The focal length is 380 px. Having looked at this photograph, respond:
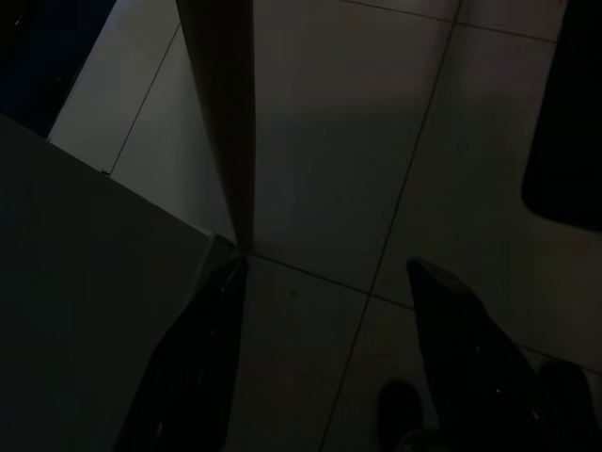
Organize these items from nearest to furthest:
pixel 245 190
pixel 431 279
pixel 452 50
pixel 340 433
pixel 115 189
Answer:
pixel 431 279 → pixel 115 189 → pixel 245 190 → pixel 340 433 → pixel 452 50

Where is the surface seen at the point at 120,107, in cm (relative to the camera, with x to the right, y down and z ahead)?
(-41.6, -27.4, 85.9)

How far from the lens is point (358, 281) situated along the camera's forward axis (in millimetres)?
692

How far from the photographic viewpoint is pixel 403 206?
716 mm

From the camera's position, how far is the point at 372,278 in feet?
2.26

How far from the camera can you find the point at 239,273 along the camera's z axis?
98 millimetres

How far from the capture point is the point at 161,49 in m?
0.87

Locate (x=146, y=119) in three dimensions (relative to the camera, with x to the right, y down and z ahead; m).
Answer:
(-0.350, -0.243, 0.844)

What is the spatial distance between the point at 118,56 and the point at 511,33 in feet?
2.92

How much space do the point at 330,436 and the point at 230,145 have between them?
0.52 metres

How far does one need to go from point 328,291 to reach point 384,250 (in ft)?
0.42

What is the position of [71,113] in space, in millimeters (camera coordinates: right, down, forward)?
(-545, -268, 880)

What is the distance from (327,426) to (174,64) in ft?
2.69

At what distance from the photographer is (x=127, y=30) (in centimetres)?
90.0

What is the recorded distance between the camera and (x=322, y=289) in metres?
0.70

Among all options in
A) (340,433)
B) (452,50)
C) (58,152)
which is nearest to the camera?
(58,152)

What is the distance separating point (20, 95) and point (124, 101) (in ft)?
0.89

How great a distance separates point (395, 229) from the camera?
0.71 m

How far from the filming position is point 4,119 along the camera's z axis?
26.2cm

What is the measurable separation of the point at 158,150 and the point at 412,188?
21.49 inches

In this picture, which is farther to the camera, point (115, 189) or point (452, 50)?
point (452, 50)

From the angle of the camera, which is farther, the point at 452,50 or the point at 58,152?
the point at 452,50

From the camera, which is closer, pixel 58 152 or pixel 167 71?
pixel 58 152
